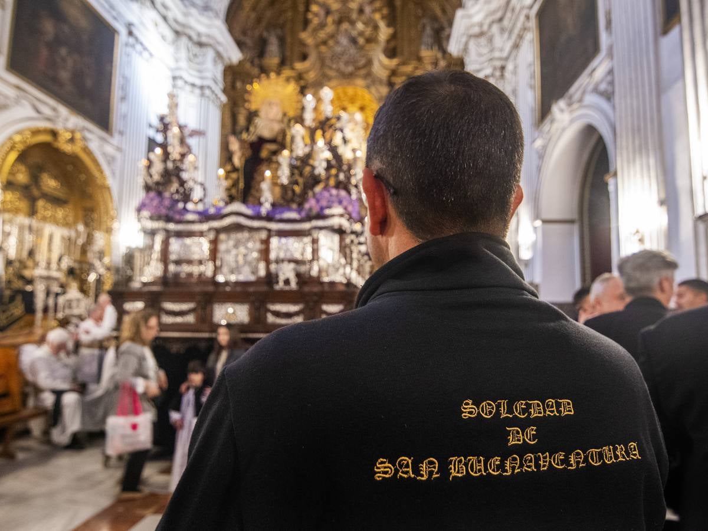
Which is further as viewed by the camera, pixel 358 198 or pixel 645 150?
pixel 358 198

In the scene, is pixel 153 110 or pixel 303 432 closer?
pixel 303 432

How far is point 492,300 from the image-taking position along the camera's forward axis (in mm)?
850

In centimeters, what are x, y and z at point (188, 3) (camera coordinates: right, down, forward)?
(-497, -788, 1520)

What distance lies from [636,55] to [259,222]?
19.5 ft

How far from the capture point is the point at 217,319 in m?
7.67

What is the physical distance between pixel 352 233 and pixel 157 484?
5049 millimetres

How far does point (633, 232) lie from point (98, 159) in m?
10.6

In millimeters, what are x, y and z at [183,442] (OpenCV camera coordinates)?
(-1654, 1722, 4915)

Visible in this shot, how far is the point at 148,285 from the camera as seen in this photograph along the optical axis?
8041mm

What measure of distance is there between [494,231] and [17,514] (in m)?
5.03

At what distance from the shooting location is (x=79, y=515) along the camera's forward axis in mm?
4307

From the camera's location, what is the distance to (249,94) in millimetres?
18185

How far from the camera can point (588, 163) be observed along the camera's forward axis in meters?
10.4

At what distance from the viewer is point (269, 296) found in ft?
25.2

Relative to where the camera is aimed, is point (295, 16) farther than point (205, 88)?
Yes

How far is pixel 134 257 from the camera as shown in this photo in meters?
9.04

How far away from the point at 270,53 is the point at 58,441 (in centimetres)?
1608

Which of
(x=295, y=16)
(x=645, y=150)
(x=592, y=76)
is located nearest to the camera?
(x=645, y=150)

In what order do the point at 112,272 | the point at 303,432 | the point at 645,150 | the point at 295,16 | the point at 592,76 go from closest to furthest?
the point at 303,432 < the point at 645,150 < the point at 592,76 < the point at 112,272 < the point at 295,16

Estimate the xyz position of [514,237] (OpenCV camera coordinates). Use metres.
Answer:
(4.24, -0.74, 13.28)

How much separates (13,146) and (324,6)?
1287 centimetres

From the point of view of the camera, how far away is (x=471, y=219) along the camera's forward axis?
0.93 metres
